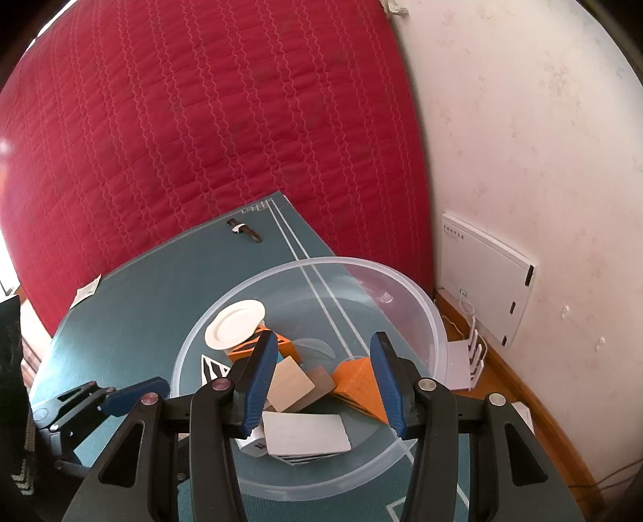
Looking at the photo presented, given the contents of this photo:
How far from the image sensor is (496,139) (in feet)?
1.445

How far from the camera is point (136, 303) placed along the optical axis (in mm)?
371

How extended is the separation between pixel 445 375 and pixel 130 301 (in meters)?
0.528

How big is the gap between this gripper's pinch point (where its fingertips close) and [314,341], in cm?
9.7

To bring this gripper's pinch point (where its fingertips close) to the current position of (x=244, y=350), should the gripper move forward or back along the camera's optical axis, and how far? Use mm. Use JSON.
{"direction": "forward", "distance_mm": 58}

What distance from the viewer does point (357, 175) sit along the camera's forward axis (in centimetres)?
70.0

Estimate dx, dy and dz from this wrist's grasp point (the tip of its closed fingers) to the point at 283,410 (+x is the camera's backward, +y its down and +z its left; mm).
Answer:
(-7, 50, 25)

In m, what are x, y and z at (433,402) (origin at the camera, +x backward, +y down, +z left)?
(-0.065, 0.042, -0.036)

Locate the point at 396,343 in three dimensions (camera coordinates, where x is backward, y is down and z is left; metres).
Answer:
(-0.195, 0.061, -0.063)

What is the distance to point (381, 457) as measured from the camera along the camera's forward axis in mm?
100

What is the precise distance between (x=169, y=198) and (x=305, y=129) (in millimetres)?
423

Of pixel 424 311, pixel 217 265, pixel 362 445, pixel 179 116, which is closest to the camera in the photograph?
pixel 362 445

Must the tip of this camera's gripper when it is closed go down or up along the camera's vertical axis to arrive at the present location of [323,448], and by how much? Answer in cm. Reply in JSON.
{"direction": "down", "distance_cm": 7.4}

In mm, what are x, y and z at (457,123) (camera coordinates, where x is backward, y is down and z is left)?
(-543, -428, -394)

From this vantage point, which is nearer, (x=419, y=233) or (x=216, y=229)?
(x=216, y=229)

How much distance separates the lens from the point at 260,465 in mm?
133

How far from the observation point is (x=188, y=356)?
7.77 inches

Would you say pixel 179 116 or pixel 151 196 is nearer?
pixel 179 116

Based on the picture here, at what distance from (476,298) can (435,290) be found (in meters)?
0.286

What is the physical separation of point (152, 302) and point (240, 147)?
1.474 feet

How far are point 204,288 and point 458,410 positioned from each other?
36.3 centimetres

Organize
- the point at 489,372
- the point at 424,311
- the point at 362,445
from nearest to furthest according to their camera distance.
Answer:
1. the point at 362,445
2. the point at 424,311
3. the point at 489,372

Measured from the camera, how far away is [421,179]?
773mm

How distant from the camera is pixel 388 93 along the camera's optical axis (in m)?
0.598

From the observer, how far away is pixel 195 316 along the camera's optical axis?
297 mm

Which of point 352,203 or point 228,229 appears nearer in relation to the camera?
point 228,229

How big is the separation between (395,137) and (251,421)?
0.813 m
